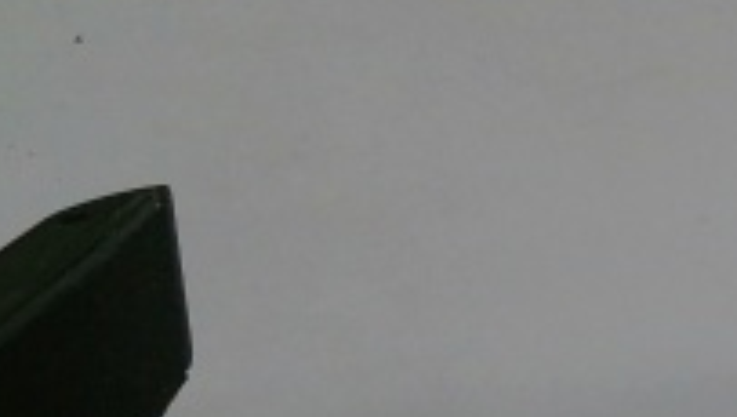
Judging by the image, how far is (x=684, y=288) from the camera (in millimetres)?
219

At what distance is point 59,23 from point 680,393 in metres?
0.245

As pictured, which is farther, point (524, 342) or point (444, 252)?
point (444, 252)

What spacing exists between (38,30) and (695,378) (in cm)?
24.7

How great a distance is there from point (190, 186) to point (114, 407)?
6.58 inches

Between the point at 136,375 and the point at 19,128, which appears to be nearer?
the point at 136,375

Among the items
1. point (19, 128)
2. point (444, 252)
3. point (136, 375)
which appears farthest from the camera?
point (19, 128)

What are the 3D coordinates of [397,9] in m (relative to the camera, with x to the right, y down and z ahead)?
(0.013, -0.080, 0.318)

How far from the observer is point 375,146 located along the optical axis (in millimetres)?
260

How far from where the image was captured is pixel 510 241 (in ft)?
0.761

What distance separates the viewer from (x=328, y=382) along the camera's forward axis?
0.649ft

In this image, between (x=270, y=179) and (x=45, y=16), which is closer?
(x=270, y=179)

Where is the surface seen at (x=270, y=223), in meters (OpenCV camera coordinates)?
(-0.027, 0.004, 0.235)

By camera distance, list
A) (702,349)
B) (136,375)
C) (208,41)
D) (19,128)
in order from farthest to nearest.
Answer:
(208,41) → (19,128) → (702,349) → (136,375)

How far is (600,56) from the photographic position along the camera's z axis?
0.301 meters

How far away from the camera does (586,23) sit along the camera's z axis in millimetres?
317

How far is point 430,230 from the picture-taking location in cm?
23.4

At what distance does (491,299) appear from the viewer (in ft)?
0.710

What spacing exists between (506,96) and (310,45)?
0.075m

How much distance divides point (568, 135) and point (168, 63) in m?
0.140

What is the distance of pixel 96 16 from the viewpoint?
305 mm

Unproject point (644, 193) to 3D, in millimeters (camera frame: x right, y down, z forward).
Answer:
(91, -5, 247)
